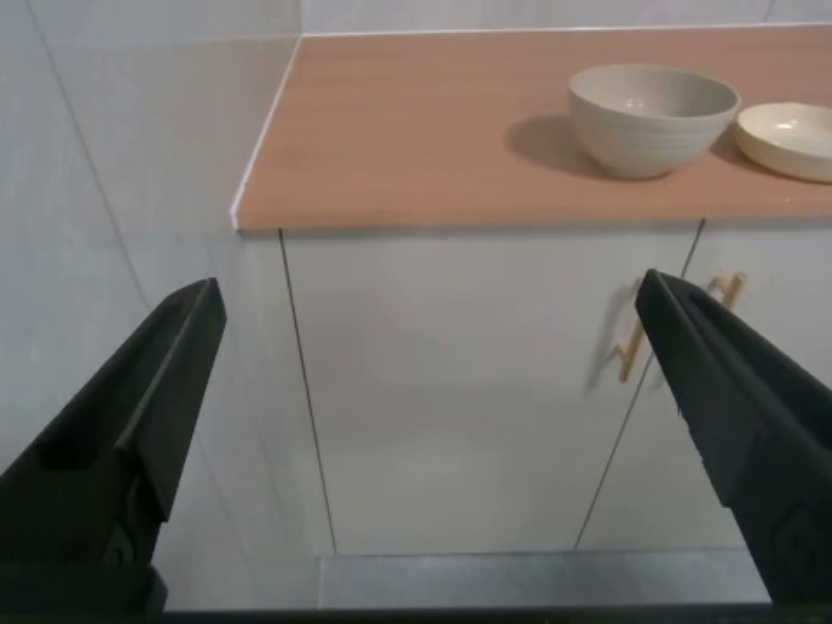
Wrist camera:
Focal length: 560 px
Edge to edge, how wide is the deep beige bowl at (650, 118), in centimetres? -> 13.1 centimetres
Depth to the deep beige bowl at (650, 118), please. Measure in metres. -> 0.449 metres
